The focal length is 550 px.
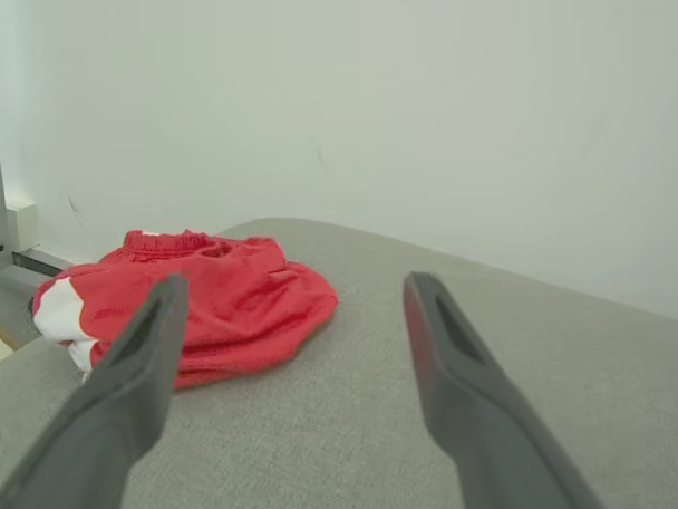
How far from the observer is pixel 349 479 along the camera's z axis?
276 mm

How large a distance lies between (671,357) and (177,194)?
68.6 cm

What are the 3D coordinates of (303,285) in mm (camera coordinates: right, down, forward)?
(-27, 23, 399)

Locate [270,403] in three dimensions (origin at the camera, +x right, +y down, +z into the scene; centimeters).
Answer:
(-4.1, 8.9, 31.5)

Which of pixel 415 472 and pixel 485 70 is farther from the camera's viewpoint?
pixel 485 70

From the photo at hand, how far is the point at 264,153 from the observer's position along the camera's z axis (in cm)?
77.4

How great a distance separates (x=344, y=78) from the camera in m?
0.71

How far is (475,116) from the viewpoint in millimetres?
668

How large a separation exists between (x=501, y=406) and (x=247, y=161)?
74.6 centimetres

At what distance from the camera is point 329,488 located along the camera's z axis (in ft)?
0.89

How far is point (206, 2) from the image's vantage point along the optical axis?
0.73 meters

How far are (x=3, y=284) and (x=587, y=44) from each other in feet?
3.30

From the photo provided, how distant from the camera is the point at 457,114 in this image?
0.67 metres

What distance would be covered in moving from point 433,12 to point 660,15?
0.23 metres

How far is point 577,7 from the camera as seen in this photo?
60.1 centimetres

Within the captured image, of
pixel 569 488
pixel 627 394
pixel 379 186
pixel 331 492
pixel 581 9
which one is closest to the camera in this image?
pixel 569 488

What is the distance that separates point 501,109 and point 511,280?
9.51 inches

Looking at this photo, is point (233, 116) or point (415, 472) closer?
point (415, 472)

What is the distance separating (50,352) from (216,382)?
0.13 m

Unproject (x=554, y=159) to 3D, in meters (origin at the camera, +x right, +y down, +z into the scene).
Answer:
(0.249, -0.111, 0.653)

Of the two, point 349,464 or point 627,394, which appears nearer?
point 349,464

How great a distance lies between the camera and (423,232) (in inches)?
28.81

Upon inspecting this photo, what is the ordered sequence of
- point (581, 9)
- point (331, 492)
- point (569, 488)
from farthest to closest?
point (581, 9) > point (331, 492) > point (569, 488)
